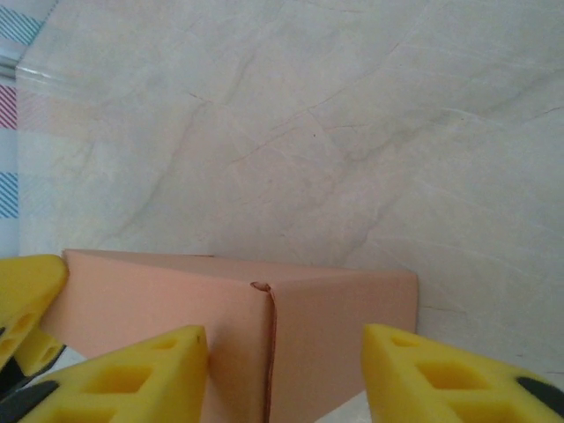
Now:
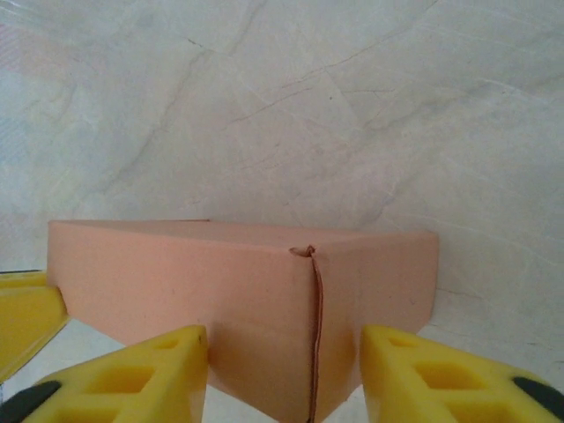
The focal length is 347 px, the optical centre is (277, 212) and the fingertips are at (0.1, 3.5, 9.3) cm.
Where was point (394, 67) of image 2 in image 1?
[367, 104]
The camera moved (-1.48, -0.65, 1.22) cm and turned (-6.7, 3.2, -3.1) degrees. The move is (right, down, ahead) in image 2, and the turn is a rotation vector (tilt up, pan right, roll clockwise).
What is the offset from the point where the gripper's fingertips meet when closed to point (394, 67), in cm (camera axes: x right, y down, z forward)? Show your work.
In image 1: (367, 104)
Lens distortion: small
Corrected for the turn = (367, 104) rotated by (6.7, -3.2, 3.1) degrees = (357, 64)
Disparity in x = 357 - 394 = -37 px
Pixels from centre = 357 - 277 = 80 px
Depth = (focal length * move right - pixels from centre * move ahead) / disparity = (347 * (-1.48) - 80 * 1.22) / (-37) = (-513.56 - 97.6) / (-37) = -611.16 / (-37) = 16.5 cm
Right of the camera = (x - centre x) * depth / focal length = (394 - 277) * 16.5 / 347 = 5.6 cm
Down from the camera = (y - centre y) * depth / focal length = (67 - 212) * 16.5 / 347 = -6.9 cm
Offset = (right, down, depth) - fingertips = (5.6, -6.9, 16.5) - (0.1, 3.5, 9.3) = (5.5, -10.4, 7.2) cm
Between the fingers? no
